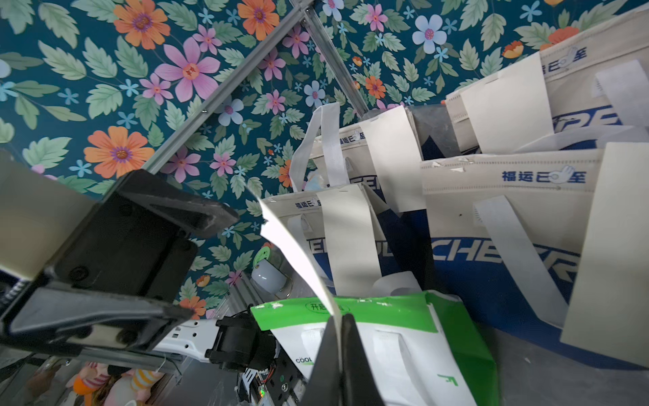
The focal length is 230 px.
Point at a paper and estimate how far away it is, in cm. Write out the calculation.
Pixel: (505, 100)
Edges: (497, 72), (528, 142)
Size in the image = √((528 − 497)² + (142 − 72)²) = 77 px
Physical size ≈ 8.5 cm
Distance = focal length × physical size ÷ size in the image = 230 × 8.5 ÷ 77 = 25.4 cm
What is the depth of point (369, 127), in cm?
31.6
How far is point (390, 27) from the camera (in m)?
0.615
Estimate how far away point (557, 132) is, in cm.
24.9
